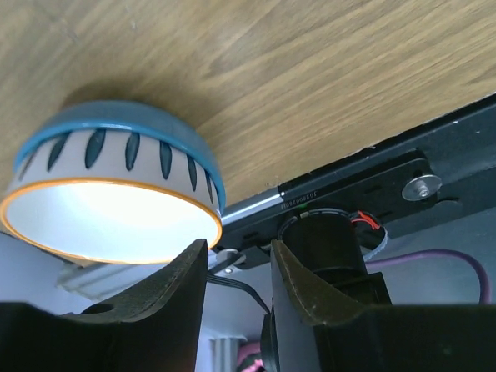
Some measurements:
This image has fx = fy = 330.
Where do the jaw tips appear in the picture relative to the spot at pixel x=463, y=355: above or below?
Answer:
above
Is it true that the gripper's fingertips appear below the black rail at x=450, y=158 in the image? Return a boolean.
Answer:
true
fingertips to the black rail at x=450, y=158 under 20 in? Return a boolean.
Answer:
true
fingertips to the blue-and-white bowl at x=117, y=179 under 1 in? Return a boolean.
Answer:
false
